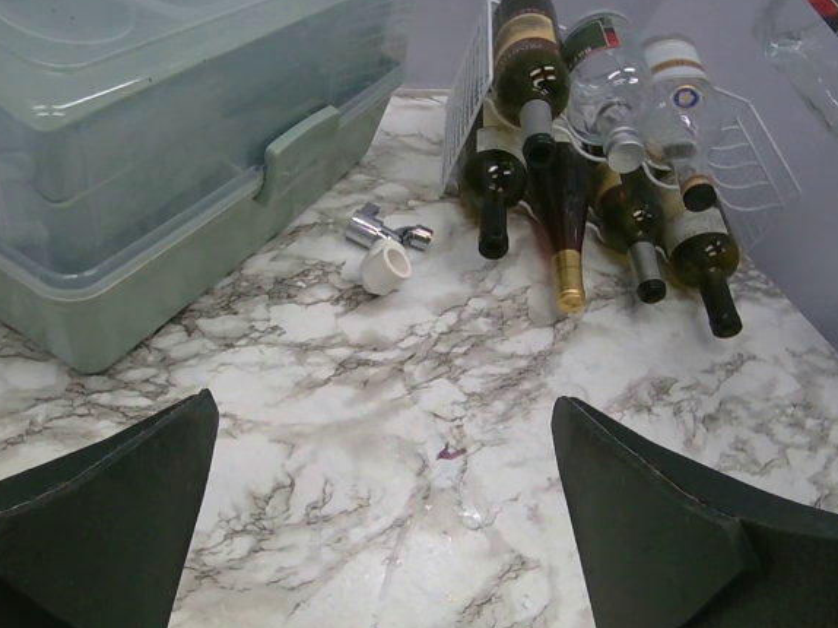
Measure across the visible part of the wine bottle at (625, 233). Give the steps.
Actual size: about 6.8 cm
Opposite edges: (603, 239), (664, 225)
Apparent size = sqrt((664 - 603)^2 + (239 - 225)^2) = 63 px
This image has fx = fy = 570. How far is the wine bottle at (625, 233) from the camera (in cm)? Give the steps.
Distance = focal length * actual size / apparent size = 570 * 6.8 / 63 = 61.5 cm
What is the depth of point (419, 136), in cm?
72.2
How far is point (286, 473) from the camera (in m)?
0.405
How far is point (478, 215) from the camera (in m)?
0.639
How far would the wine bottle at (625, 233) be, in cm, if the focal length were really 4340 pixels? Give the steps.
Distance = focal length * actual size / apparent size = 4340 * 6.8 / 63 = 468.4 cm
